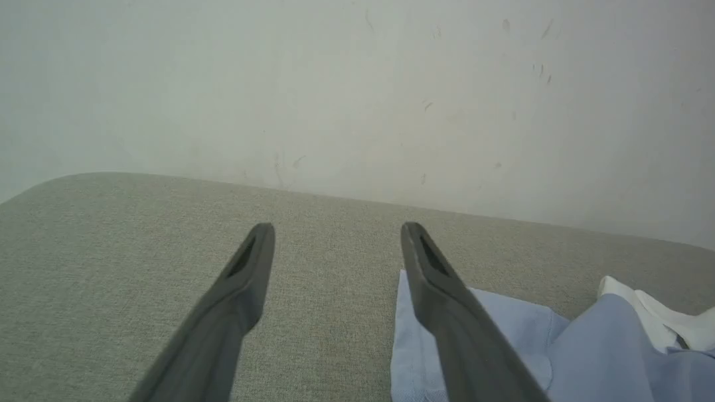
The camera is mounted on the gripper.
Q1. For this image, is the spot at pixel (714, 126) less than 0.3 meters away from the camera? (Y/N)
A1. N

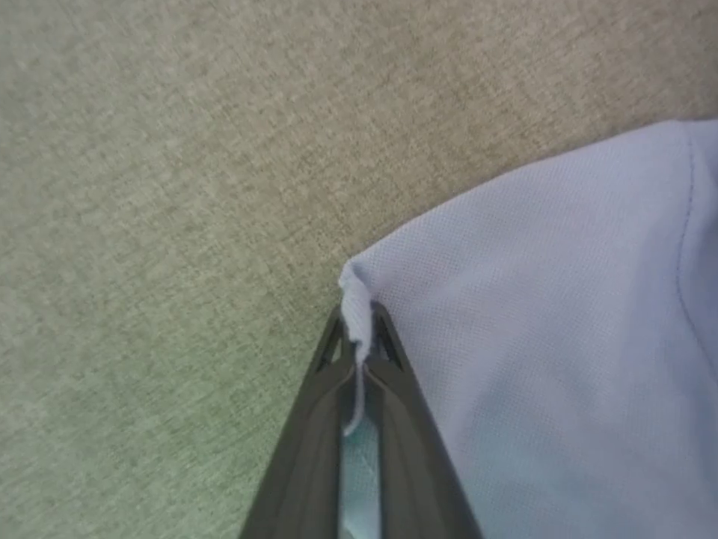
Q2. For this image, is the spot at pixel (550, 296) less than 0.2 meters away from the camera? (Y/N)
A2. Y

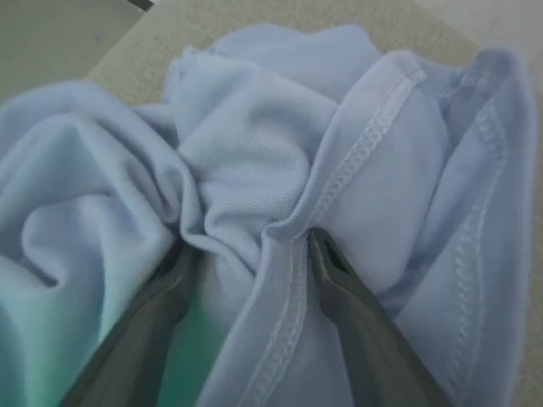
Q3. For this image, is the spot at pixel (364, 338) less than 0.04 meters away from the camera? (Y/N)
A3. N

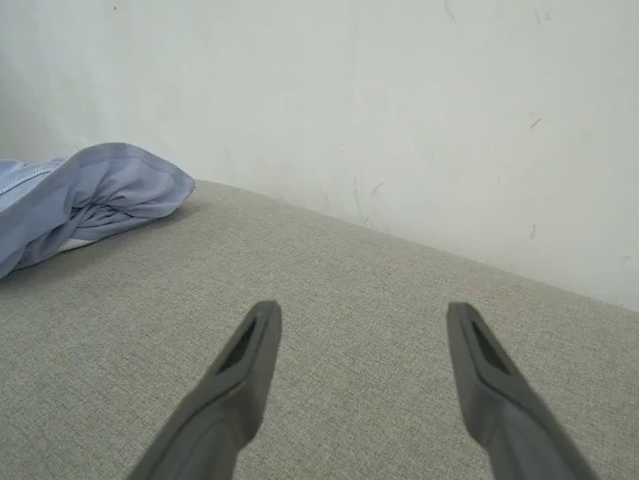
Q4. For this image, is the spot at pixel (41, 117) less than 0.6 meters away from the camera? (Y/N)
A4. N

